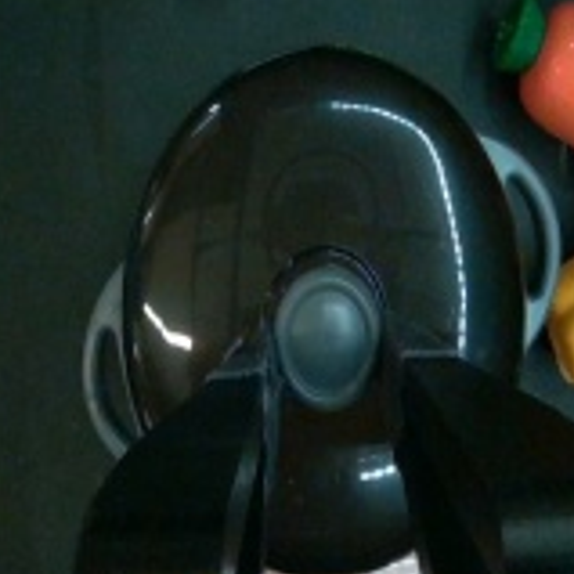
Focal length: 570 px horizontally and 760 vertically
Need depth of the spot at pixel (203, 445) from the camera. Answer in a sentence.
The camera is 0.089 meters from the spot at pixel (203, 445).
Need depth of the spot at pixel (9, 185) from the camera. Answer in a sentence.
The camera is 0.235 meters from the spot at pixel (9, 185).
Need depth of the spot at pixel (92, 460) from the camera. Answer in a sentence.
The camera is 0.239 meters from the spot at pixel (92, 460).
Need depth of the spot at pixel (463, 449) from the camera. Answer in a sentence.
The camera is 0.084 meters from the spot at pixel (463, 449).
Need depth of the spot at pixel (218, 449) from the camera. Answer in a sentence.
The camera is 0.088 meters from the spot at pixel (218, 449).
